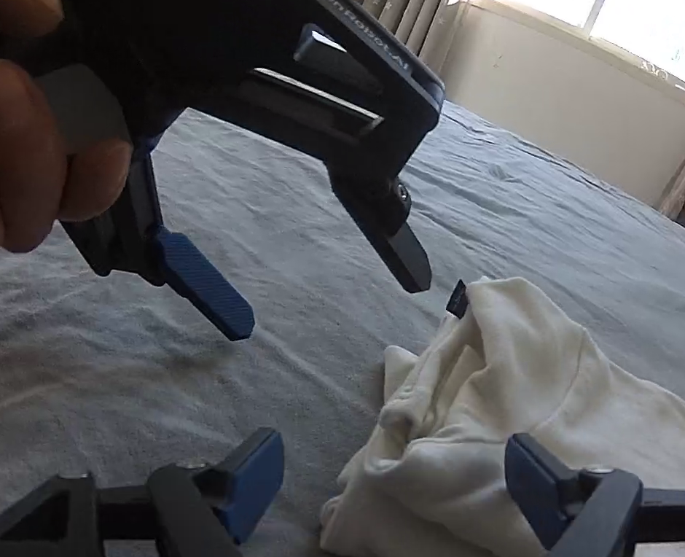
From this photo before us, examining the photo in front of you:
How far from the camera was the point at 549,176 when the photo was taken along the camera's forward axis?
0.999m

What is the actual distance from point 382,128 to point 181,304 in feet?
0.478

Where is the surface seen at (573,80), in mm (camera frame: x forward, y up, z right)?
(2237, 935, 1047)

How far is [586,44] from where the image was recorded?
2.174 meters

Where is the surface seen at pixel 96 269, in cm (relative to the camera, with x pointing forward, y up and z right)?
(19.5, 0.4, -9.6)

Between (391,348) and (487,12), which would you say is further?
(487,12)

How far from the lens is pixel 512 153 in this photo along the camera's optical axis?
1.066 m

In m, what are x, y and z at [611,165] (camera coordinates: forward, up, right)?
(2.225, 0.531, 1.212)

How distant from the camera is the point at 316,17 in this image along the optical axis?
0.395ft

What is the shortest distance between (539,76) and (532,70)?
0.155 feet

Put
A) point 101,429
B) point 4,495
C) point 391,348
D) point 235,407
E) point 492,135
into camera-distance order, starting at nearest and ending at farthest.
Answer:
1. point 4,495
2. point 101,429
3. point 235,407
4. point 391,348
5. point 492,135

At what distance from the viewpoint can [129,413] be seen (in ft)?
0.572

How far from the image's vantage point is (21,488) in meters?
0.129

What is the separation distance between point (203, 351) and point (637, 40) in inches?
105.97

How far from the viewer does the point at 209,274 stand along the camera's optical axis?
0.214 metres

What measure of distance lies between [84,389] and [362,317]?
15.8 centimetres

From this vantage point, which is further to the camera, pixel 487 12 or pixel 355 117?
pixel 487 12

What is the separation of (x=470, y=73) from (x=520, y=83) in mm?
253

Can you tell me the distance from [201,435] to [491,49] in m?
2.601

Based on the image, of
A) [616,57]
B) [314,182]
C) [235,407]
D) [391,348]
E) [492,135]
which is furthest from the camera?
[616,57]

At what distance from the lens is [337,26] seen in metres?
0.122

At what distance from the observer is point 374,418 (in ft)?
0.733

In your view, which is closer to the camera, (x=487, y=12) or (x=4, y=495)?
(x=4, y=495)
